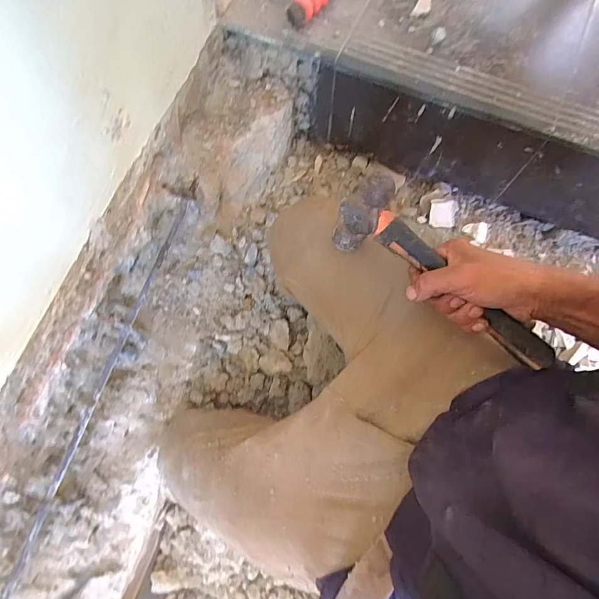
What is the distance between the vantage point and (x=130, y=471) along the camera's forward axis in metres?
0.58

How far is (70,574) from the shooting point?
547mm

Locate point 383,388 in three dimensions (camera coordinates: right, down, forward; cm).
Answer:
(9.5, 10.0, 42.9)

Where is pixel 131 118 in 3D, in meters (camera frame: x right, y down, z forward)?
(-0.193, -0.208, 0.437)

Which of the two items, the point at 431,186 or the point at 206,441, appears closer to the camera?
the point at 206,441

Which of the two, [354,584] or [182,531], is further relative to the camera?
[182,531]

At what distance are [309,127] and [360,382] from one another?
17.93 inches

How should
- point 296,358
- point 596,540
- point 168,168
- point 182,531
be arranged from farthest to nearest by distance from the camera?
1. point 182,531
2. point 296,358
3. point 168,168
4. point 596,540

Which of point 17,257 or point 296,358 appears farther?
point 296,358

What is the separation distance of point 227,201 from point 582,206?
1.808 ft

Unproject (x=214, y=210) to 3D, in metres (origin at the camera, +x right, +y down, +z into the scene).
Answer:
(-0.142, -0.148, 0.632)

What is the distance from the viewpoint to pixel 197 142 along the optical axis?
0.58 metres

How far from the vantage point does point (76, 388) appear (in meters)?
0.55

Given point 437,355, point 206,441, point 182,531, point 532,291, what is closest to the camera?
point 532,291

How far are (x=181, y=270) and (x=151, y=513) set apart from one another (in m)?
0.40

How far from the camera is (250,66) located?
0.59m

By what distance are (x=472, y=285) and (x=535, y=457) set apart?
0.15 metres

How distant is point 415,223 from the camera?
0.67 meters

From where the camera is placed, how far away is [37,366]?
44.3 cm

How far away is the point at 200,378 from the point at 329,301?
289 millimetres

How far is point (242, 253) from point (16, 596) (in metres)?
0.57

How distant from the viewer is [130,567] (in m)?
0.63

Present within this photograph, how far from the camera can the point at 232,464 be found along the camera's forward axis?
19.12 inches
